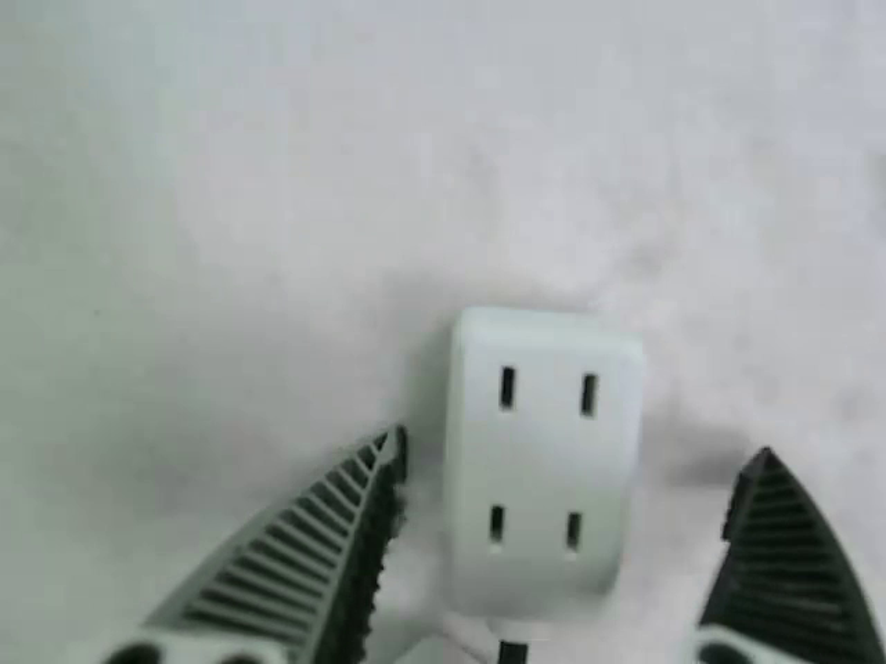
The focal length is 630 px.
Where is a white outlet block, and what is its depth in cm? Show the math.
Position in the image: (543, 464)
Opposite edges: (529, 614), (550, 312)
Size in pixels = √((550 − 529)² + (614 − 312)²) = 303 px
True size ≈ 6.0 cm
Depth = focal length × true size ÷ size in pixels = 630 × 6.0 ÷ 303 = 12.5 cm
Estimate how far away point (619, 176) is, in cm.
11.8
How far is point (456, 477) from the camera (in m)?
0.116
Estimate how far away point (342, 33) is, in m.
0.109
